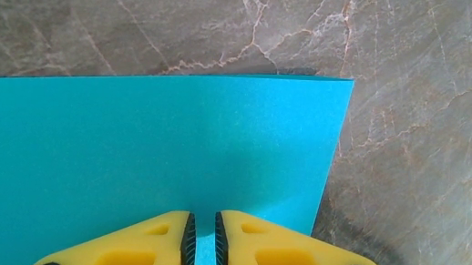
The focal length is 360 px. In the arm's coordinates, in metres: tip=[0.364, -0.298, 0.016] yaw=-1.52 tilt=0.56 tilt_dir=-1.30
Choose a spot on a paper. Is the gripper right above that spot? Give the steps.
Paper: at (140, 156)
Going straight down, the gripper lands at: (204, 226)
Offset right in the picture ≈ -0.015 m
Offset up in the picture ≈ 0.025 m
Picture right, in the arm's axes = (cos(yaw), sin(yaw)) = (cos(-1.52), sin(-1.52)) = (0.051, -0.999)
Picture up, in the arm's axes = (-sin(yaw), cos(yaw)) = (0.999, 0.051)
Move = offset right * picture right + offset up * picture up = -0.015 * (0.051, -0.999) + 0.025 * (0.999, 0.051) = (0.024, 0.016) m
Target = tip + move = (0.364, -0.298) + (0.024, 0.016) = (0.388, -0.282) m
Distance to move = sqrt(0.024^2 + 0.016^2) = 0.029 m
Lined up (within 0.02 m)? 0.029 >= 0.02, so no
